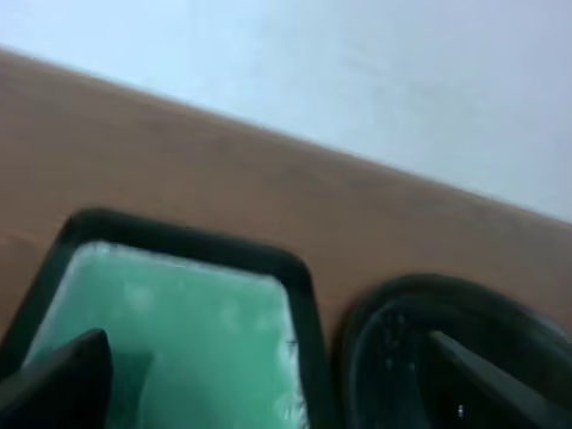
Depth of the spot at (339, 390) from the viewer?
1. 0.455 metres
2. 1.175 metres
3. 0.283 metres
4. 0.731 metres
3

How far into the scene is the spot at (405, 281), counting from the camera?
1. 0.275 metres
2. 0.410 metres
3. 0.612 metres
2

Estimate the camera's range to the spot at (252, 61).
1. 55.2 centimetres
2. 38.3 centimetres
1

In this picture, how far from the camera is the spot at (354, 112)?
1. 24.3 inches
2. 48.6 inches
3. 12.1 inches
1

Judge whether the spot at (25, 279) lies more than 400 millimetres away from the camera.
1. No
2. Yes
1

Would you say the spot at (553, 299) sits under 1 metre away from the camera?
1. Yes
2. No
1

